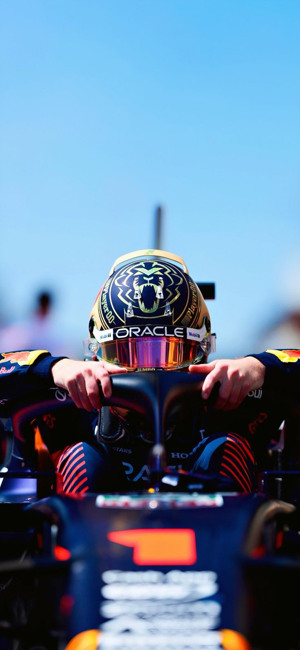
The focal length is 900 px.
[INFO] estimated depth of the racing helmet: 1.8 m.
